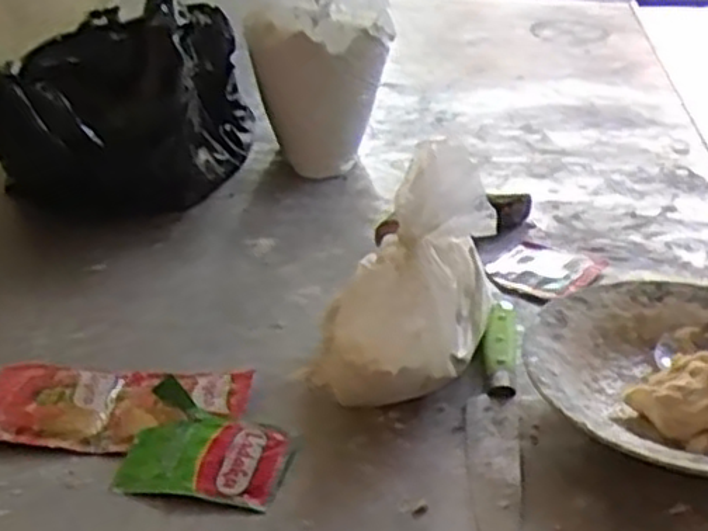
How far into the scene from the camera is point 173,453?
20.56 inches

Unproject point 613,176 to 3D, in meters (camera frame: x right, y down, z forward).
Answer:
(0.254, -0.088, 0.911)

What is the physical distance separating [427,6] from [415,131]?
0.327 metres

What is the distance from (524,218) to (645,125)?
12.14 inches

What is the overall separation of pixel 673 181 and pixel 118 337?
555 mm

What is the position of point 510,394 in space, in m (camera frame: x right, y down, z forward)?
(0.098, 0.080, 0.580)

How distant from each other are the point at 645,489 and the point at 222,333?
0.297m

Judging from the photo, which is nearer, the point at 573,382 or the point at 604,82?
the point at 573,382

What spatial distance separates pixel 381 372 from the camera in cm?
52.6

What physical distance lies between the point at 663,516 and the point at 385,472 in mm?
151

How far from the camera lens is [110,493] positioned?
509 mm

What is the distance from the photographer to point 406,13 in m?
1.215

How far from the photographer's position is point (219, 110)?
91.2 centimetres

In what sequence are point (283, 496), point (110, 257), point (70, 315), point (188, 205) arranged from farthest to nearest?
point (188, 205), point (110, 257), point (70, 315), point (283, 496)

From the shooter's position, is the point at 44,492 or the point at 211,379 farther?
the point at 211,379

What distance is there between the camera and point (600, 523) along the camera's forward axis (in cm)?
49.1

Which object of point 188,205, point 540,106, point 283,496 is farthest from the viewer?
point 540,106

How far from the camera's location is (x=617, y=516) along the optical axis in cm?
49.5

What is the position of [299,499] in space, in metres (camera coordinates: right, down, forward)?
(-0.029, 0.127, 0.504)

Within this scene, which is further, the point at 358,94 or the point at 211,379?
the point at 358,94

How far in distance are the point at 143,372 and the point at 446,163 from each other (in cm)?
25.4

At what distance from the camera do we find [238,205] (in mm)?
833

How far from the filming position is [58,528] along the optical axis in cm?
48.4
